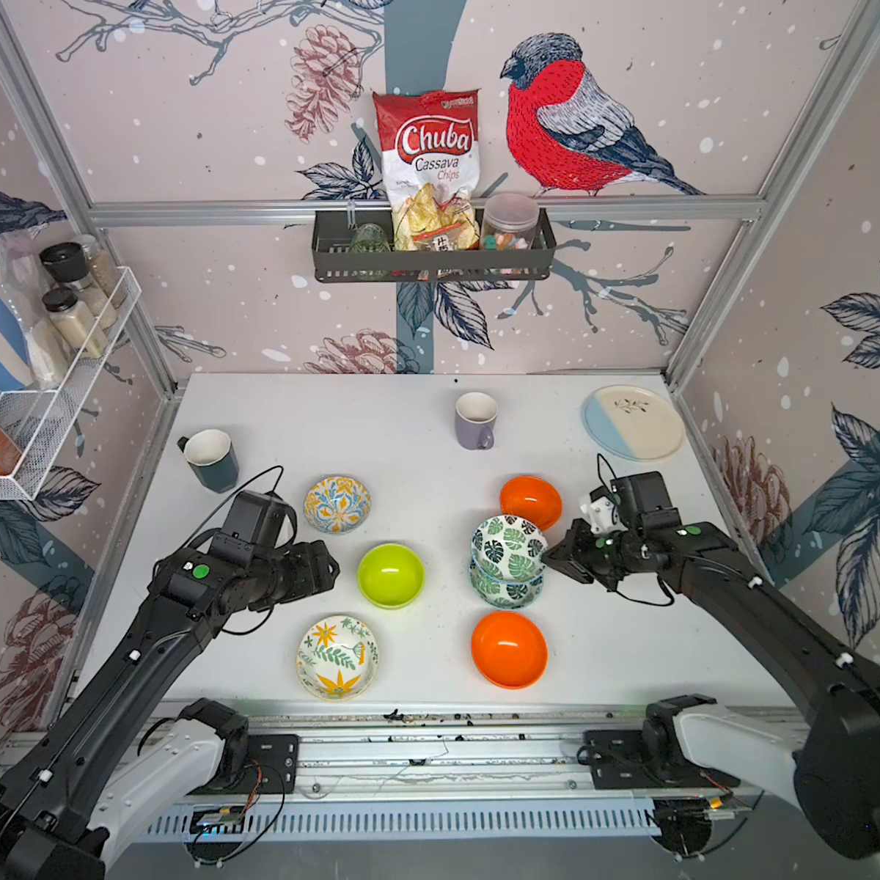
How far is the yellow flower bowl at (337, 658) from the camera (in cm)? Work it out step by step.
Actual span ≈ 12.1 cm
Edges: (301, 640), (373, 676)
Apparent span = √((373 − 301)² + (676 − 640)²) = 80 px
Focal length ≈ 530 px
Depth = focal length × actual span ÷ apparent span = 530 × 12.1 ÷ 80 = 80.2 cm
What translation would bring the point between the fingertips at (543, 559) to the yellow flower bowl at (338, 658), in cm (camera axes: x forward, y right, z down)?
-0.7, -32.1, 15.1
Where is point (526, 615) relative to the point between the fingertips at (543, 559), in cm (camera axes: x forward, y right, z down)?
2.3, -2.2, 9.6
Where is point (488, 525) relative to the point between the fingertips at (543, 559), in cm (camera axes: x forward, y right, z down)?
4.4, -8.0, -4.6
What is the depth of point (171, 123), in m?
0.873
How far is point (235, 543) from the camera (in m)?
0.584
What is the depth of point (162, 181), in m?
0.923
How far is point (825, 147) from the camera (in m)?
0.845
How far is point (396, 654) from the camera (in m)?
0.850
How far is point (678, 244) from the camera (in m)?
1.051
